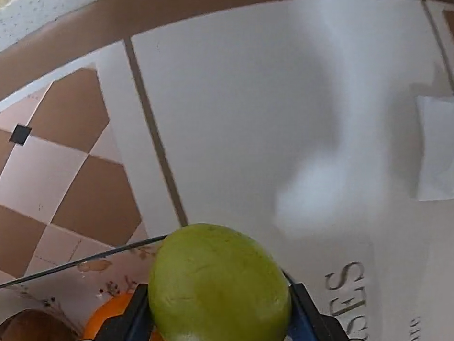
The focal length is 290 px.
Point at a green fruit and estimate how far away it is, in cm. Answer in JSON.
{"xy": [219, 299], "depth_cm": 8.7}
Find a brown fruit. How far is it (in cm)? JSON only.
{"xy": [33, 335], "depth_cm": 12.6}
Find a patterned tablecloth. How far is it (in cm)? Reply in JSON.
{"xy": [265, 117], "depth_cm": 15.6}
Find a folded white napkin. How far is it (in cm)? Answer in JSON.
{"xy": [444, 148], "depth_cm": 15.0}
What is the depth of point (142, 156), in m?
0.156
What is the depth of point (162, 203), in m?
0.162
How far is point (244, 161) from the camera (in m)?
0.160
